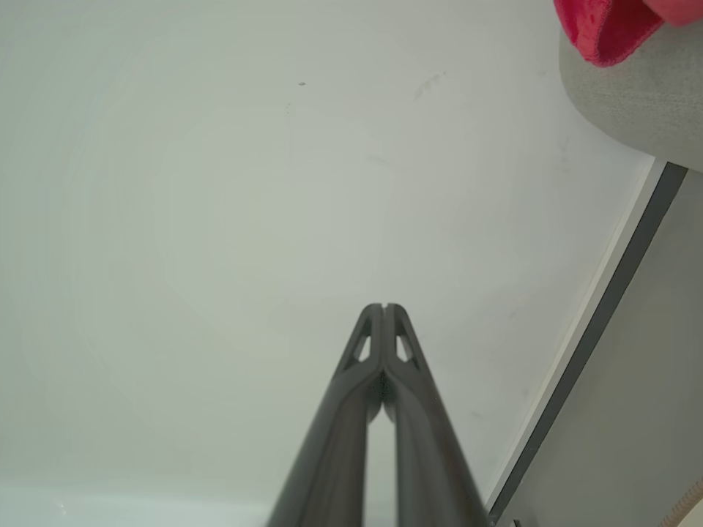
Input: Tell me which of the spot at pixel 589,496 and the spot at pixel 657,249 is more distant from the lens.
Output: spot at pixel 589,496
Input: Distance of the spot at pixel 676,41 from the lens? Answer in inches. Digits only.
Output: 7
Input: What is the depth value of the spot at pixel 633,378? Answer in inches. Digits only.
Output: 22
